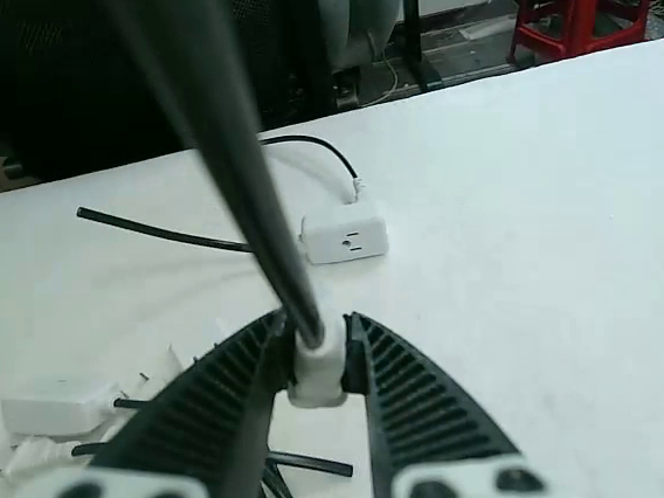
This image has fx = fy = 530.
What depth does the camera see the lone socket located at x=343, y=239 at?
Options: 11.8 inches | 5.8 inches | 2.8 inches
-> 11.8 inches
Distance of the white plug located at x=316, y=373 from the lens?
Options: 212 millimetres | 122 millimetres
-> 122 millimetres
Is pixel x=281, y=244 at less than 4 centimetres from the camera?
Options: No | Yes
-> No
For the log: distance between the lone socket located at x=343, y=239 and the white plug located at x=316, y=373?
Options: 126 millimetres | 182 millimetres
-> 182 millimetres
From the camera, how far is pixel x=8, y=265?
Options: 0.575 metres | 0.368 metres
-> 0.368 metres
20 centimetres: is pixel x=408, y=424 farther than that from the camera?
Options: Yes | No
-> No
